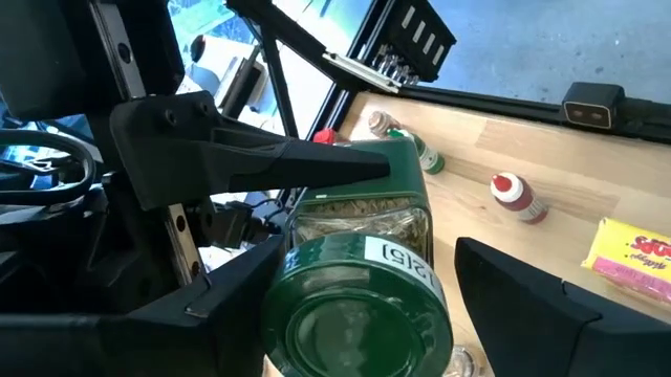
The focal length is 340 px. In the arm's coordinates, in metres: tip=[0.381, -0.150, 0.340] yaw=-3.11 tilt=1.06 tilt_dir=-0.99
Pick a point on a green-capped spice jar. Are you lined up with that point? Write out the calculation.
Green-capped spice jar: pixel (354, 324)
Spot straight below the gripper: (369, 250)
Offset right in the picture ≈ 0.014 m (as if seen from straight overhead; perspective puts the point's pixel left of the landing spot)
Offset up in the picture ≈ -0.025 m
Picture right, in the arm's axes = (cos(yaw), sin(yaw)) = (cos(-3.11), sin(-3.11)) = (-1.000, -0.032)
Picture up, in the arm's axes = (-sin(yaw), cos(yaw)) = (0.032, -1.000)
Move = offset right · picture right + offset up · picture up = 0.014 · (-1.000, -0.032) + (-0.025) · (0.032, -1.000) = (-0.015, 0.025) m
Target = tip + move = (0.381, -0.150) + (-0.015, 0.025) = (0.366, -0.125) m
Length of the move = √((-0.015)² + 0.025²) = 0.029 m
Lined up (within 0.02 m)? 0.029 ≥ 0.02, so no
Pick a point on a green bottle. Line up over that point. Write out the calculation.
Green bottle: pixel (432, 161)
Spot straight below the gripper: (369, 250)
Offset right in the picture ≈ -0.122 m (as if seen from straight overhead; perspective puts the point's pixel right of the landing spot)
Offset up in the picture ≈ 0.234 m
Picture right, in the arm's axes = (cos(yaw), sin(yaw)) = (cos(-3.11), sin(-3.11)) = (-1.000, -0.032)
Picture up, in the arm's axes = (-sin(yaw), cos(yaw)) = (0.032, -1.000)
Move = offset right · picture right + offset up · picture up = -0.122 · (-1.000, -0.032) + 0.234 · (0.032, -1.000) = (0.129, -0.230) m
Target = tip + move = (0.381, -0.150) + (0.129, -0.230) = (0.510, -0.380) m
Length of the move = √(0.129² + (-0.230)²) = 0.264 m
Lined up already (within 0.02 m)? 0.264 ≥ 0.02, so no
